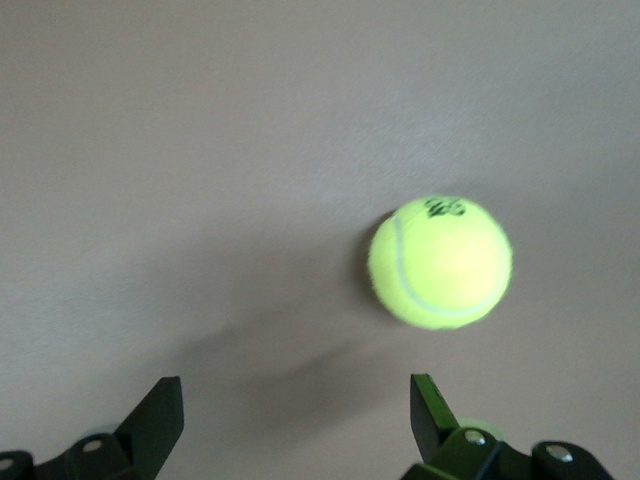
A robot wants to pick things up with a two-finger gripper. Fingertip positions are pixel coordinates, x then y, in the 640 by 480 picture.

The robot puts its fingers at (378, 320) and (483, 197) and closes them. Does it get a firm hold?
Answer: Yes

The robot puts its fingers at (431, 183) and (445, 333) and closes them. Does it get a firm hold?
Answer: Yes

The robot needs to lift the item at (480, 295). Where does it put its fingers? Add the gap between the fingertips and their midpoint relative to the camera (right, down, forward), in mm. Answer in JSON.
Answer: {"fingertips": [[398, 336], [466, 181]], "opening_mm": 88, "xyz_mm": [57, 10, 202]}

